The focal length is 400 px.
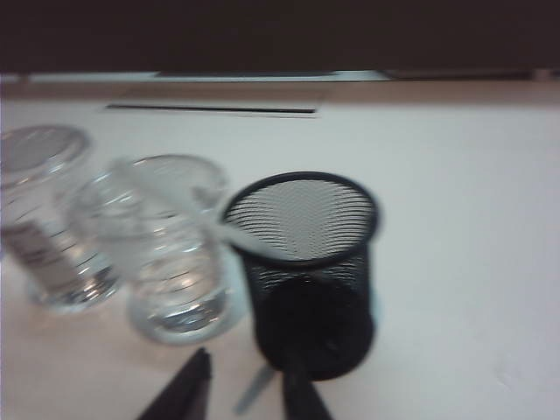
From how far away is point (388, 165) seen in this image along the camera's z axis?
0.45 meters

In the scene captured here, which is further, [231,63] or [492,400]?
[231,63]

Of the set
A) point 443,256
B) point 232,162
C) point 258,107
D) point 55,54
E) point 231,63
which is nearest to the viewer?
point 443,256

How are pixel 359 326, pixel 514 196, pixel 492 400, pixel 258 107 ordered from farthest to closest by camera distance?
pixel 258 107 > pixel 514 196 > pixel 359 326 > pixel 492 400

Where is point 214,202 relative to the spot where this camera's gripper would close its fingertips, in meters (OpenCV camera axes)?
(-0.032, -0.041, 0.133)

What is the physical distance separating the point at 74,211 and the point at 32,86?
2.572 feet

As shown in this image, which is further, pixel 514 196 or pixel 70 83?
pixel 70 83

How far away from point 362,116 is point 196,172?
1.202ft

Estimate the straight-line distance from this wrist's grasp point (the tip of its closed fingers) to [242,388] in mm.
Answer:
169

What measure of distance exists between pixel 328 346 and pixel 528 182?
281 mm

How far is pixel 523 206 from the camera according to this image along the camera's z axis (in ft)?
1.21

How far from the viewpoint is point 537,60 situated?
591 millimetres

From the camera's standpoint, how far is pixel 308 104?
0.62 metres

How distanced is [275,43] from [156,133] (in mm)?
262

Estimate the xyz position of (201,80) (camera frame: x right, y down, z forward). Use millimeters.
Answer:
(-161, -248, 770)

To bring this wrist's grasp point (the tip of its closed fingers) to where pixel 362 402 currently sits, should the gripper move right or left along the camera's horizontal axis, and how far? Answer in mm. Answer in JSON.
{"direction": "right", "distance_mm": 54}

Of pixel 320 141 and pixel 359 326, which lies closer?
pixel 359 326

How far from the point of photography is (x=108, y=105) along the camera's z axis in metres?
0.70

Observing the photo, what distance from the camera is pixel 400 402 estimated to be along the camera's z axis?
23.2cm

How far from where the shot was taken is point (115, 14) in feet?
2.38

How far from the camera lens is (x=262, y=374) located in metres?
0.25

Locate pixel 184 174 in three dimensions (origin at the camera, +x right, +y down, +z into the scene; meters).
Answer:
(-0.064, -0.022, 0.254)

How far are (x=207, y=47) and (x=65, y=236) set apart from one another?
546 mm

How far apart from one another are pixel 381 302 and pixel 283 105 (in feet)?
1.35

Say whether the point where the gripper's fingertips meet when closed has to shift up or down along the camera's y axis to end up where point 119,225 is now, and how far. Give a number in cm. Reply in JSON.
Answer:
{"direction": "up", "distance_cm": 2.8}

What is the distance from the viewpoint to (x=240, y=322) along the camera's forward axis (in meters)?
0.29

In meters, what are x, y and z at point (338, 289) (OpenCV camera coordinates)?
(0.034, 0.051, 0.251)
